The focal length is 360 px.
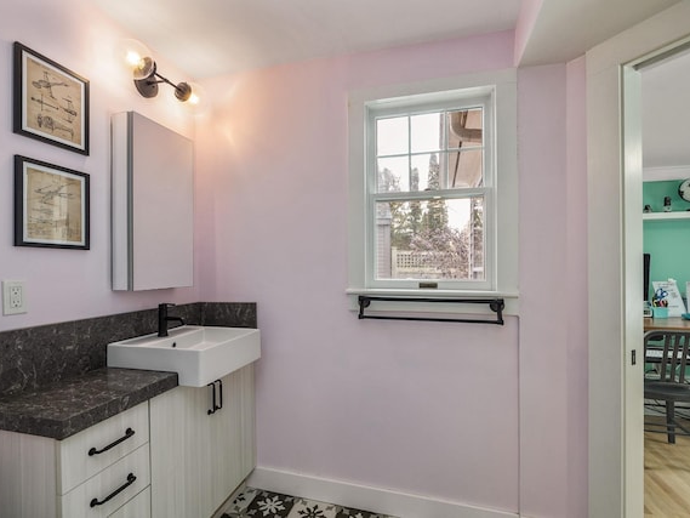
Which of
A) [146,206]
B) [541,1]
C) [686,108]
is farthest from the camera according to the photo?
[686,108]

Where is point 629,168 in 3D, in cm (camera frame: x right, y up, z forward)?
(121, 39, 158)

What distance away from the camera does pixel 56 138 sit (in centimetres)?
141

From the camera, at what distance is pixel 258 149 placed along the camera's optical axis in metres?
2.16

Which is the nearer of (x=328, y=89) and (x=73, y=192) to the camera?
(x=73, y=192)

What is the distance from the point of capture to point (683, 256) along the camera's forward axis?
3.85 metres

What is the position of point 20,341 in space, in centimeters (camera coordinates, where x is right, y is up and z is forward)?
(-118, -30, 126)

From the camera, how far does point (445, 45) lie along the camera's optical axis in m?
1.90

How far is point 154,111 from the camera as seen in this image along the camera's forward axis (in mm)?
1931

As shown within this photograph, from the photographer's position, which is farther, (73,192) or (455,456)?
(455,456)

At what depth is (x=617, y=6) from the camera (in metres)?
1.33

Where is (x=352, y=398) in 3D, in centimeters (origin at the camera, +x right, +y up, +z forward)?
(4, -79, 204)

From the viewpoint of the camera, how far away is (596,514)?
1679mm

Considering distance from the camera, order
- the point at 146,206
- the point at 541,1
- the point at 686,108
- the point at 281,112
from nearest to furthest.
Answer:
1. the point at 541,1
2. the point at 146,206
3. the point at 281,112
4. the point at 686,108

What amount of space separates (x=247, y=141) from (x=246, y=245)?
636mm

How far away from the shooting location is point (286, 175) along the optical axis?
2.11m

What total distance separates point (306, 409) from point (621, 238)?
1.79 meters

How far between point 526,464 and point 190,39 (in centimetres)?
275

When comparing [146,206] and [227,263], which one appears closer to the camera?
[146,206]

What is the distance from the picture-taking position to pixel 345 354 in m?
2.05

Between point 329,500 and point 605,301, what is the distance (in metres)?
1.77

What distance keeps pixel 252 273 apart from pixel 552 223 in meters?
1.64

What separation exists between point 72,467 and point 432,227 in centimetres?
181
